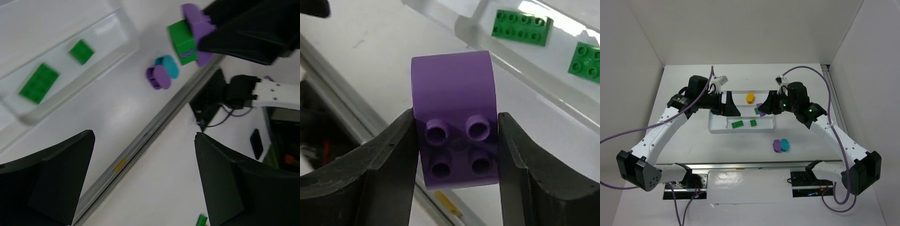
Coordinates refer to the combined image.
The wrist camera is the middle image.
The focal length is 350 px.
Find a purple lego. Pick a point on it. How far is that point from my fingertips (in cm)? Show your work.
Where the fingertips would meet: at (458, 118), depth ≈ 14.9 cm
Purple lego: at (452, 84), depth ≈ 13.2 cm
Ahead = object depth − fingertip depth = 13.2 − 14.9 = -1.7 cm
Right of the fingertips ≈ -0.2 cm
Down from the fingertips ≈ -1.5 cm
Total distance = √(ahead² + right² + down²) = √((-1.7)² + (-0.2)² + (-1.5)²) = 2.3 cm
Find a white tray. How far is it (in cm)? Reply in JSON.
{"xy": [473, 24], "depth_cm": 42.4}
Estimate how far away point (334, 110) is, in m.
0.558
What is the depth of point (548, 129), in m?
0.364
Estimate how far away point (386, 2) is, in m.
0.529
